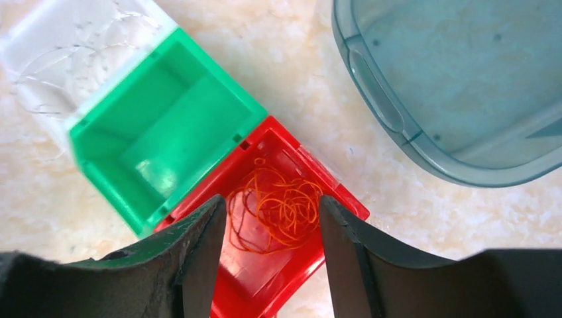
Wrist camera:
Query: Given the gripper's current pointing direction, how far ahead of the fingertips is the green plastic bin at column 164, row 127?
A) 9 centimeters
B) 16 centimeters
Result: B)
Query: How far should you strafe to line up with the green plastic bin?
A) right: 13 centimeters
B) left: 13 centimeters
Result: B)
